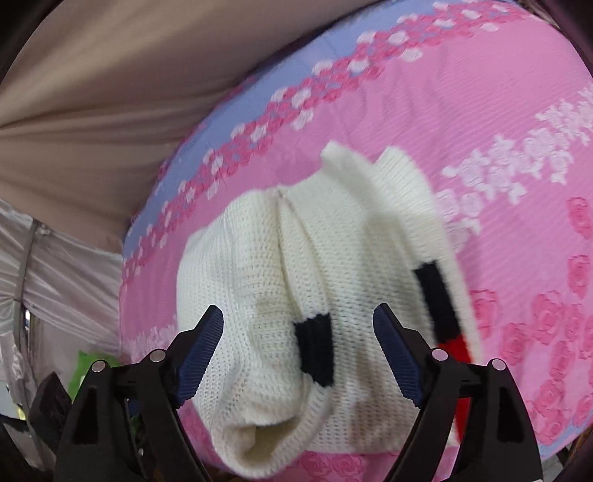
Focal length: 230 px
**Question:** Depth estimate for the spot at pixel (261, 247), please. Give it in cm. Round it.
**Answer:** The camera is 17 cm from the spot at pixel (261, 247).

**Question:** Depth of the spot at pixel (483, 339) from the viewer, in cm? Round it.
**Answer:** Around 12 cm.

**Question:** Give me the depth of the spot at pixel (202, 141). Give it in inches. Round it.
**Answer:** 18 in.

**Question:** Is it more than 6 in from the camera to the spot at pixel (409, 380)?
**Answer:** no

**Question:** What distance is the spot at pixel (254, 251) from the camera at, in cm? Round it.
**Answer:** 17 cm from the camera.

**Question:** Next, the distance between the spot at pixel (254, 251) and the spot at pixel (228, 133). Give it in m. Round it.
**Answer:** Around 0.33 m.

